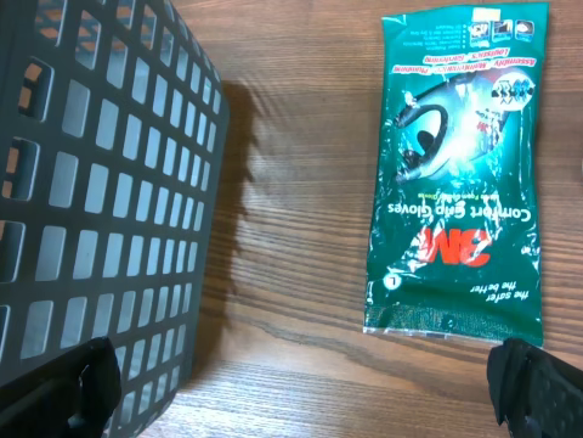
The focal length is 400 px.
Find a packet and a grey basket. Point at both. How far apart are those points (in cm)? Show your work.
Packet: pixel (456, 241), depth ≈ 33.1 cm
Grey basket: pixel (78, 128), depth ≈ 19.7 cm
Offset across the image ≈ 24.8 cm
Depth offset = 33.1 - 19.7 = 13.4 cm
Distance = √(offset across the image² + depth offset²) = √(24.8² + 13.4²) = 28.2 cm
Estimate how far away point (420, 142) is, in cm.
34.8
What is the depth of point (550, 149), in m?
0.34
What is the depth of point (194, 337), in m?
0.39
